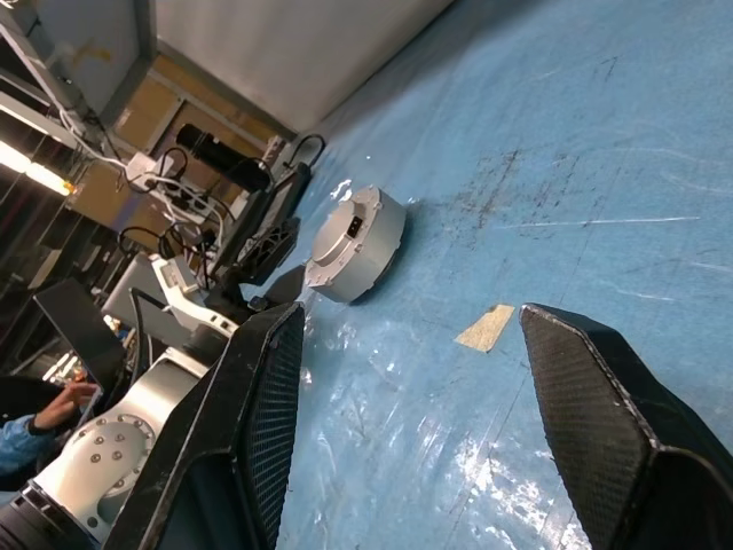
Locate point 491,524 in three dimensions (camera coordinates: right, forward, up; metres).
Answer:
(0.046, 0.162, -0.088)

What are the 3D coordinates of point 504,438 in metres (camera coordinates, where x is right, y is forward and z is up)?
(0.054, 0.175, -0.062)

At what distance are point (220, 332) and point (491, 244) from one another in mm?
184

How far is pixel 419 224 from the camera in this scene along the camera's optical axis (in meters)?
0.327

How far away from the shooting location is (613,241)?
181 millimetres

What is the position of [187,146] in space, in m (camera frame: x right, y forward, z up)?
(-0.299, 0.761, 0.222)

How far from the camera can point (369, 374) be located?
0.916 ft

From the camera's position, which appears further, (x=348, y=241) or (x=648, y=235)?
(x=348, y=241)

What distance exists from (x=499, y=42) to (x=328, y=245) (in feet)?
0.727

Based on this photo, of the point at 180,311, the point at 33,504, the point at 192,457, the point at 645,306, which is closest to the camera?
the point at 192,457

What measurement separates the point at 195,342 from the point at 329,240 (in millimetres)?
117

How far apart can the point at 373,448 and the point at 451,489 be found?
2.46 inches

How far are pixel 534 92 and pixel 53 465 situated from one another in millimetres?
364

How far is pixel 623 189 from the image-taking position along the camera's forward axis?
7.45 inches

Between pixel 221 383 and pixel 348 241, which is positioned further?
pixel 348 241

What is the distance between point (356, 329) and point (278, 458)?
0.813 ft

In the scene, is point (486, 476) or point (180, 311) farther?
point (180, 311)

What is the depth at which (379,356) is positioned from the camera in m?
0.281

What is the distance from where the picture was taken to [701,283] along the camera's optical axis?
0.474 ft

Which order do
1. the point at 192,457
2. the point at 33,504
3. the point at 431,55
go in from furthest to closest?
the point at 431,55, the point at 33,504, the point at 192,457

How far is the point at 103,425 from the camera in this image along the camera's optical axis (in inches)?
10.49

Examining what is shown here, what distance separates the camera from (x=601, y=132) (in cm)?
21.8

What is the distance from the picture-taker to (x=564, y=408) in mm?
84
